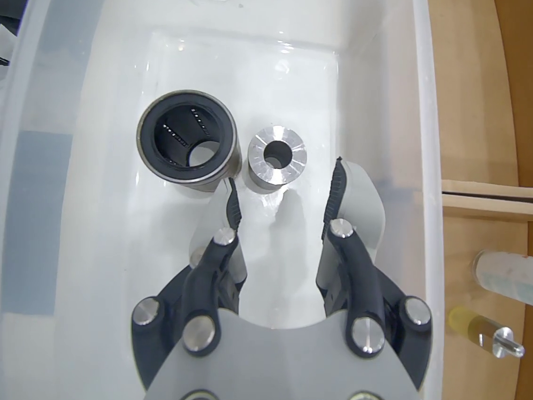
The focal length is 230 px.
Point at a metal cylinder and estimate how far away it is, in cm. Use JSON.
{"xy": [187, 138], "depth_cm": 16.0}
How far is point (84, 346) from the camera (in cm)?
15.7
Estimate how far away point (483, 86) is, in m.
0.241
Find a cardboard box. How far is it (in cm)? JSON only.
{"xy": [520, 74], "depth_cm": 23.6}
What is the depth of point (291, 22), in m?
0.187
